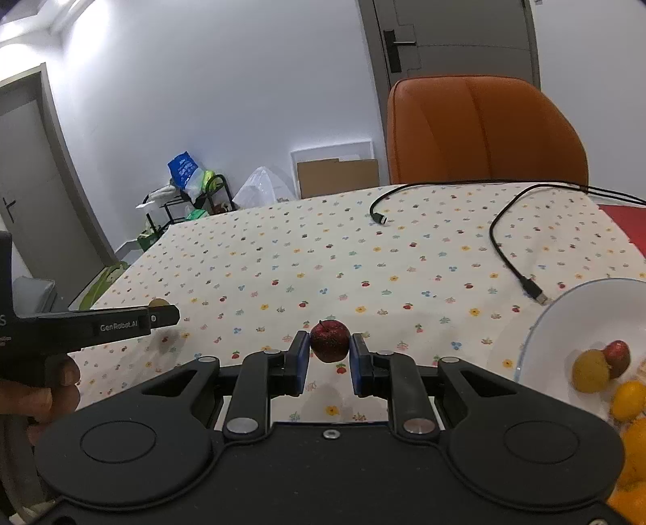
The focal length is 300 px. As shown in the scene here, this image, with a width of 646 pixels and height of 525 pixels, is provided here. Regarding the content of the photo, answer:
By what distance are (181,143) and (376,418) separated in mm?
2007

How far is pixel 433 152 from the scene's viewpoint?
17.71 inches

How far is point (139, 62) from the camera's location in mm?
1325

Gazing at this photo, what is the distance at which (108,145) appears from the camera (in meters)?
1.723

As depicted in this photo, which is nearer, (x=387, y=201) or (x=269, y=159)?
(x=387, y=201)

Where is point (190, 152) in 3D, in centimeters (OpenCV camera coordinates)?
(-91.5, -73.4, 169.4)

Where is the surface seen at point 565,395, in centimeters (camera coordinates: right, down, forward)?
(13.9, 7.6, 12.6)

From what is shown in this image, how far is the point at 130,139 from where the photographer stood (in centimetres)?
168.4

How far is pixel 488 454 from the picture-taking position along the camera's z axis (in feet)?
0.142

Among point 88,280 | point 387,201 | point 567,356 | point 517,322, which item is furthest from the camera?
point 88,280

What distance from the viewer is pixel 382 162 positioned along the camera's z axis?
152.8 cm

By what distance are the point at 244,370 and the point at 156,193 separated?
6.647ft

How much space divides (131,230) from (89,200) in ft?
1.752

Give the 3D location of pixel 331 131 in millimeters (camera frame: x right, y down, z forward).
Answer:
(-4, -718, 1491)

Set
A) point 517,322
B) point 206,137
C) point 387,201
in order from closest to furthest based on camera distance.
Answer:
point 517,322, point 387,201, point 206,137

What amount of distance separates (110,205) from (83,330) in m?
2.688

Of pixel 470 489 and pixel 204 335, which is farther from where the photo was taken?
pixel 204 335

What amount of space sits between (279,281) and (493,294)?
0.640 ft

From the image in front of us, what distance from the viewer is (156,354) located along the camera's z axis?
9.33 inches

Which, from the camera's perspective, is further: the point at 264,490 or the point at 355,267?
the point at 355,267

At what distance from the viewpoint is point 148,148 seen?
1.713 m

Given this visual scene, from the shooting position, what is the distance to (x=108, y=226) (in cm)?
218.3

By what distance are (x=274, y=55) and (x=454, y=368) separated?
168.3 centimetres
